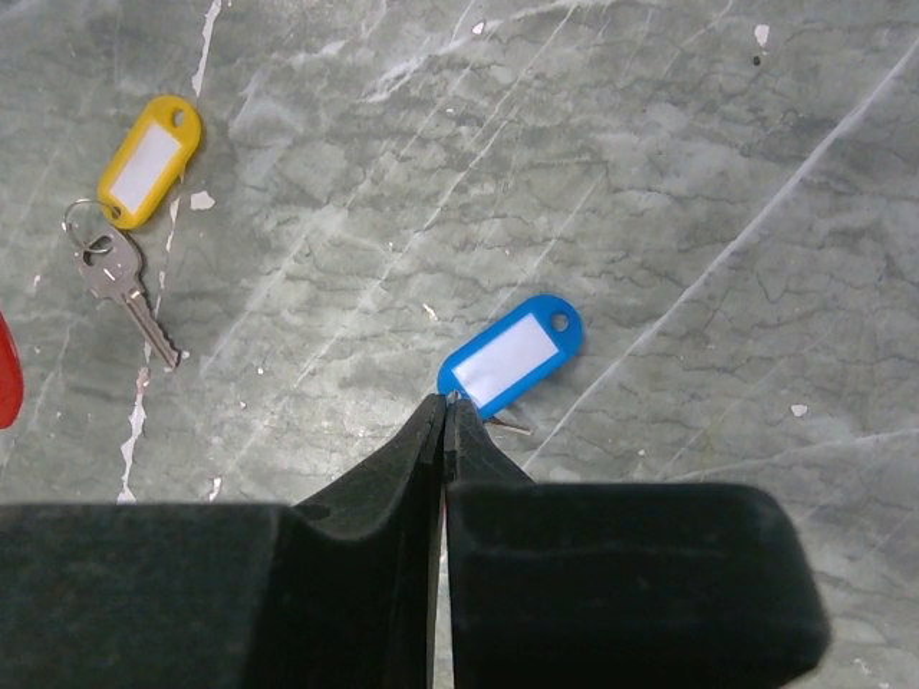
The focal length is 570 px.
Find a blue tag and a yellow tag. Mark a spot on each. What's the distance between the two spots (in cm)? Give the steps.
Blue tag: pixel (519, 350), depth ≈ 17.1 cm
Yellow tag: pixel (161, 142), depth ≈ 18.3 cm
Offset in the image plane ≈ 13.4 cm
Depth offset = 18.3 − 17.1 = 1.2 cm
Distance = √(offset in the image plane² + depth offset²) = √(13.4² + 1.2²) = 13.5 cm
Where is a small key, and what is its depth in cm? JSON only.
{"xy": [109, 273], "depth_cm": 19.5}
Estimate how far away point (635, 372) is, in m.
0.17
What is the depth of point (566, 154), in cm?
16.8
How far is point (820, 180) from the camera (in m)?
0.16
